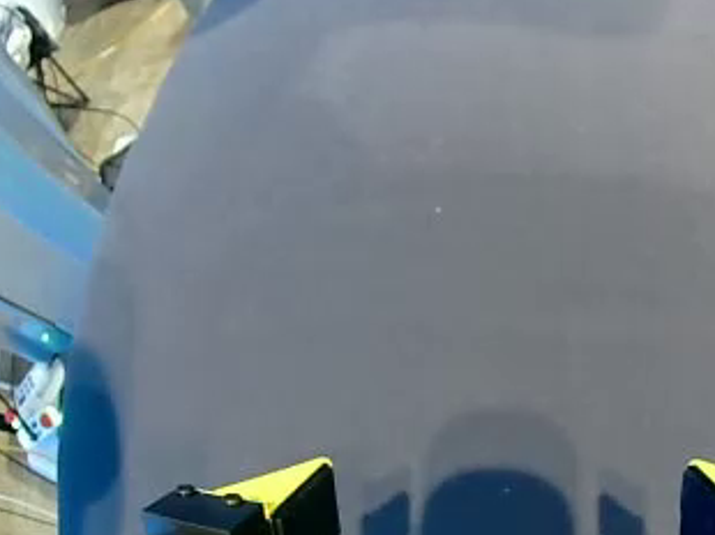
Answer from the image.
closer one? the surface at (623, 363) / the surface at (358, 264)
Answer: surface at (623, 363)
From the camera's point of view, which is nearer: the surface at (469, 197) or the surface at (141, 74)?
Answer: surface at (469, 197)
How much distance separates the camera from the surface at (487, 51)? I need it in cm. Number only.
Answer: 29
Do you think the surface at (695, 40) or the surface at (409, 400) is closer to the camera?
Answer: surface at (409, 400)
How far is the surface at (469, 197) to the surface at (487, 51)? I need it in cm. Number only.
Answer: 12
